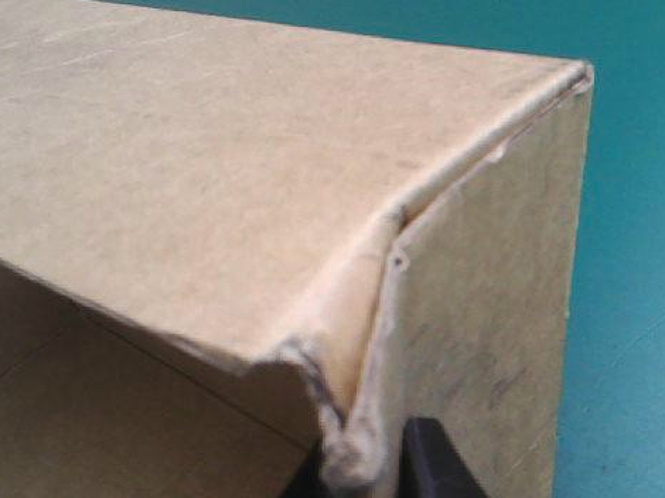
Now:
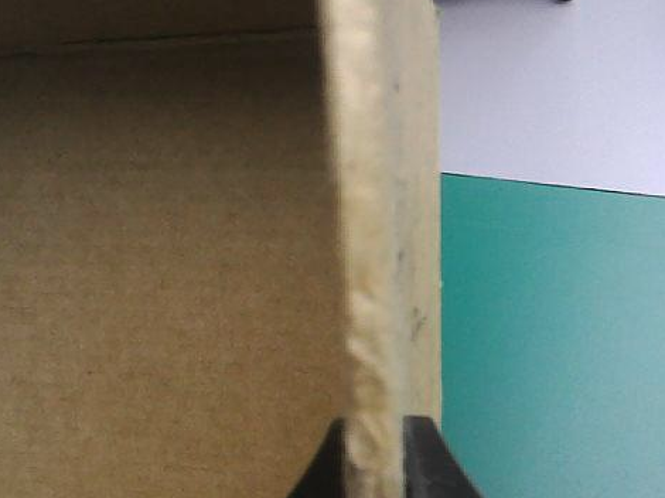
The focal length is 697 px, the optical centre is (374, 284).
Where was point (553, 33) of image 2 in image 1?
out of view
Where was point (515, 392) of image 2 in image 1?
[653, 71]
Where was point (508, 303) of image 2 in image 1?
out of view
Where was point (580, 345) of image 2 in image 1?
out of view
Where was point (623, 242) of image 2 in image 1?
out of view
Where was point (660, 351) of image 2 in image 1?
out of view
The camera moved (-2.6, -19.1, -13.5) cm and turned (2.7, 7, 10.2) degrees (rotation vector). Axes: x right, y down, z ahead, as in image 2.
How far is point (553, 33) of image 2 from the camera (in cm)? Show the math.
Same point in image 1: out of view, so can't triangulate
Depth by eye ~ 72.6 cm
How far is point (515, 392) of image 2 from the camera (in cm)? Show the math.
Same point in image 1: (653, 71)
Lens distortion: small
With the camera's turn undone = (653, 71) rotated by (-2.7, -7, -10.2) degrees = (519, 77)
Disparity in y = 77 - 392 = -315 px
Pixels from centre = 77 - 284 = -207 px
Depth = (focal length * move down - pixels from centre * move ahead) / disparity = (697 * (-19.1) - (-207) * (-13.5)) / (-315) = (-13312.7 - 2794.5) / (-315) = -16107.2 / (-315) = 51.1 cm
